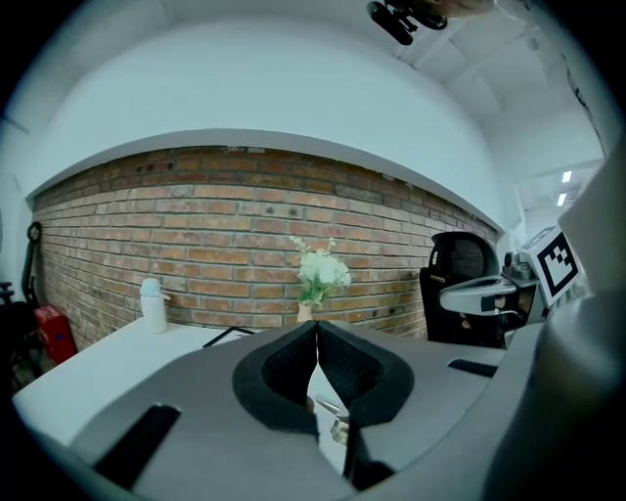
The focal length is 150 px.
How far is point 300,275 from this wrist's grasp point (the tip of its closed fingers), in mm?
331

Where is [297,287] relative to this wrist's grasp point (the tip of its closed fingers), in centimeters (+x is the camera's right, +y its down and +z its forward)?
(-6.9, 8.7, 42.0)

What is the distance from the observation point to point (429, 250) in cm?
71.6

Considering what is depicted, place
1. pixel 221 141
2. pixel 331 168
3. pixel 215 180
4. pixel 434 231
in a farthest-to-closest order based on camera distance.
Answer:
pixel 434 231, pixel 331 168, pixel 215 180, pixel 221 141

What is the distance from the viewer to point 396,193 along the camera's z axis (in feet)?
2.145

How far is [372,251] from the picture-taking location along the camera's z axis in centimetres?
61.1

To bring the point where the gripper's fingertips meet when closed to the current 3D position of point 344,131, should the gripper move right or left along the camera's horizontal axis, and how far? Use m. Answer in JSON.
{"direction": "right", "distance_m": 0.099}

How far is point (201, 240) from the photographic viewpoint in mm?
445

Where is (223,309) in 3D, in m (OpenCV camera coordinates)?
(-0.327, 0.219, 0.460)

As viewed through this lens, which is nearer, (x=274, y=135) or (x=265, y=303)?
(x=274, y=135)

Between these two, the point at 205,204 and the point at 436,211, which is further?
the point at 436,211

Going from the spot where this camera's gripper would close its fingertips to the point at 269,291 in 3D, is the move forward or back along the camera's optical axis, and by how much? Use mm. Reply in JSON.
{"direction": "forward", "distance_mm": 394}

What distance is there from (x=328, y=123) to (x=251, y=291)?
0.644 m

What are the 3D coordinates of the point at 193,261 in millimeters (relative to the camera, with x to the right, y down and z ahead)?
(-429, 45, 436)

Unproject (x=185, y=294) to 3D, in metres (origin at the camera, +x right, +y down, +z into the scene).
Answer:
(-0.471, 0.164, 0.424)

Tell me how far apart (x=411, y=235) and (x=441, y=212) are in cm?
36.4

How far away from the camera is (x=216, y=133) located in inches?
13.80

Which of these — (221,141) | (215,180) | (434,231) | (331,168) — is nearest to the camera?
(221,141)

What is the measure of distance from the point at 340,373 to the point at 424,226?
891 mm

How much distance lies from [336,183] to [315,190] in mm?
101

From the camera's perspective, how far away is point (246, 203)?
48.7 cm

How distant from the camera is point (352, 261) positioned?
1.926 feet

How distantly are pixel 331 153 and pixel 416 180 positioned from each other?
0.441 m

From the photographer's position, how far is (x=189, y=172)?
425mm

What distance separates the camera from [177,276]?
41.8cm

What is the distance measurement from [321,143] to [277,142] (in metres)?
0.149

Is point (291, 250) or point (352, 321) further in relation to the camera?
point (352, 321)
